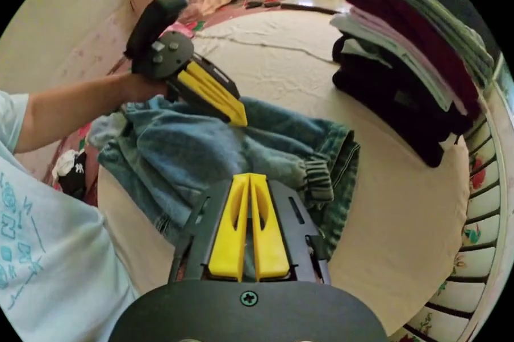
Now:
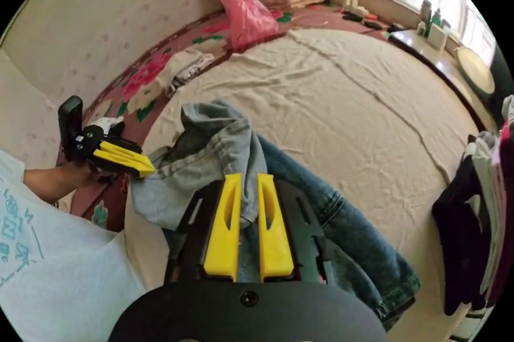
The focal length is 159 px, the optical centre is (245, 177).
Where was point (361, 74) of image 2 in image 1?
[250, 37]
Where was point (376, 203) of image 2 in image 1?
[274, 98]
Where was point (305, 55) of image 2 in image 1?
[207, 43]
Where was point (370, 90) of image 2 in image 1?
[257, 43]
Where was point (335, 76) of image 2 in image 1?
[229, 46]
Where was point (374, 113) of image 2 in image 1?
[261, 53]
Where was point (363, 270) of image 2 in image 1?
[275, 135]
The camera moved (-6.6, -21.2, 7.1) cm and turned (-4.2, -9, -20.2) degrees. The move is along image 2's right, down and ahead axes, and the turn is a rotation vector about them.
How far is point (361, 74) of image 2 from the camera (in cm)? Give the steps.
In image 1: (250, 37)
Lens distortion: too large to triangulate
Depth by eye ≈ 33.4 cm
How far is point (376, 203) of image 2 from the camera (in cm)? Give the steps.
In image 1: (274, 98)
Lens distortion: too large to triangulate
Depth by eye ≈ 23.6 cm
